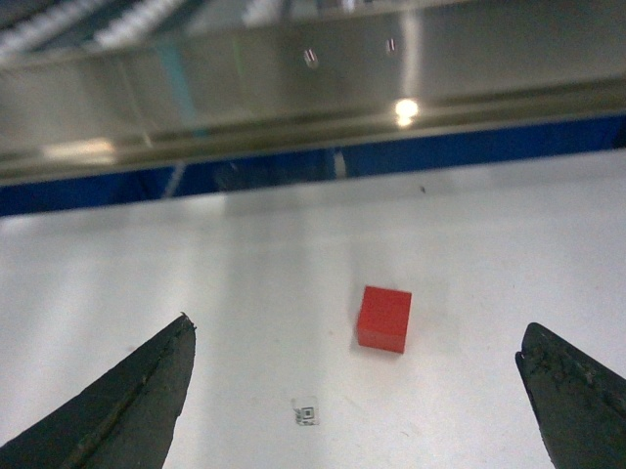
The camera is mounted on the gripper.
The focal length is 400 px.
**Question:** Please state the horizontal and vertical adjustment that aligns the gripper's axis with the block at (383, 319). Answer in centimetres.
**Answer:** It's 3.2 centimetres to the right and 11.6 centimetres down.

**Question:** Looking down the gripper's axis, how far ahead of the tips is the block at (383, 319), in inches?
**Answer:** I'd say 5.6 inches.

